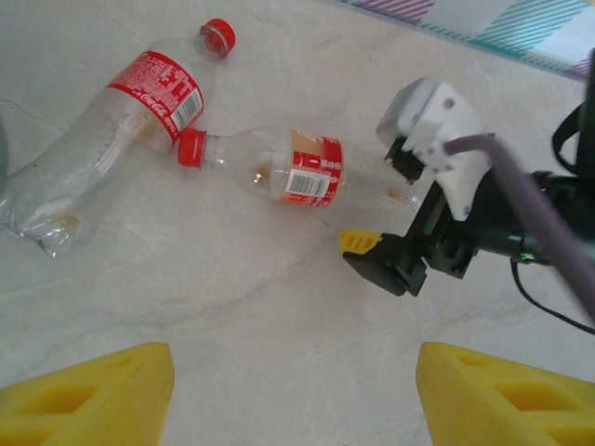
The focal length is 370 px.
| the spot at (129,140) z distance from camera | 26.1cm |
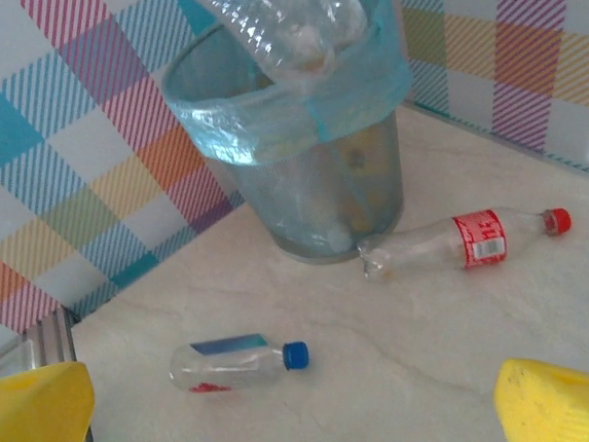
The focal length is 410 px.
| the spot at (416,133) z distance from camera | 69.4cm |
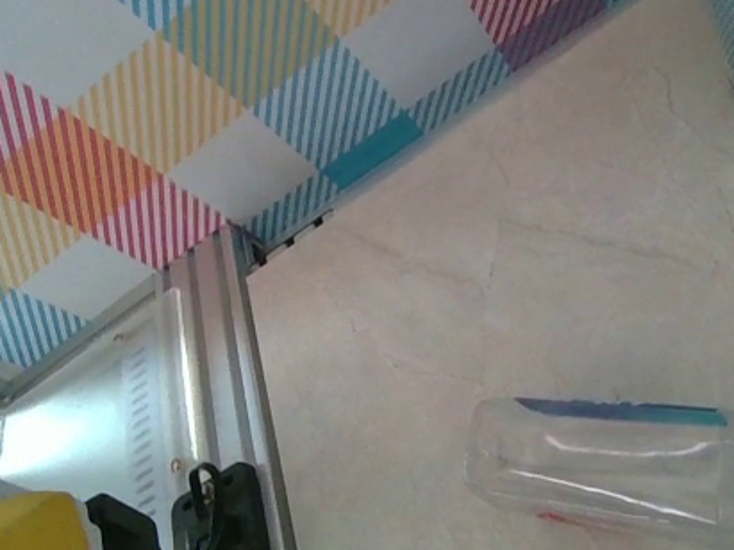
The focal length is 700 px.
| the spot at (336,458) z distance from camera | 43.8cm |
